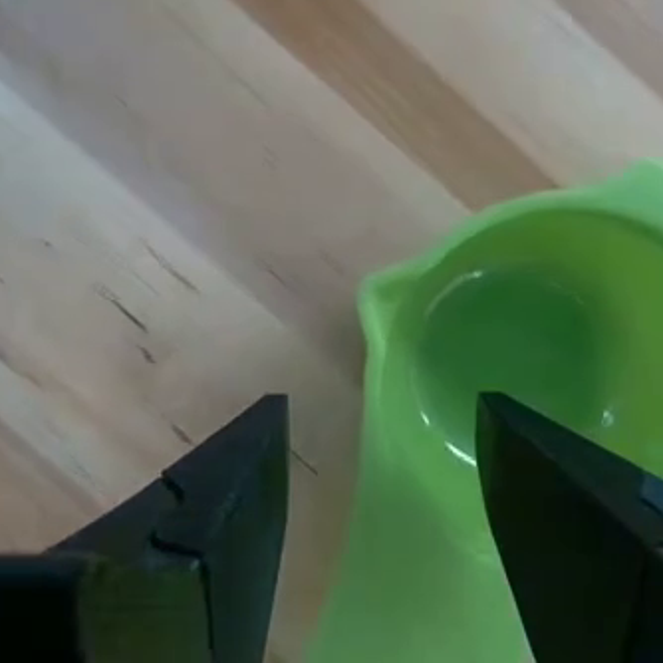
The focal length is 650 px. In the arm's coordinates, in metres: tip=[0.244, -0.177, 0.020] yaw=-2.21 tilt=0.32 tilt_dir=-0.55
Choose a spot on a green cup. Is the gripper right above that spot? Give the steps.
Green cup: at (586, 348)
Where the gripper would land: (383, 394)
Error right in the picture ≈ 0.043 m
Error up in the picture ≈ 0.009 m
Picture right, in the arm's axes = (cos(yaw), sin(yaw)) = (cos(-2.21), sin(-2.21)) = (-0.597, -0.803)
Picture up, in the arm's axes = (-sin(yaw), cos(yaw)) = (0.803, -0.597)
Move = error right × picture right + error up × picture up = 0.043 × (-0.597, -0.803) + 0.009 × (0.803, -0.597) = (-0.018, -0.040) m
New position = tip + move = (0.244, -0.177) + (-0.018, -0.040) = (0.226, -0.217) m
Distance to move = √((-0.018)² + (-0.040)²) = 0.044 m
Lined up (within 0.02 m)? 0.044 ≥ 0.02, so no
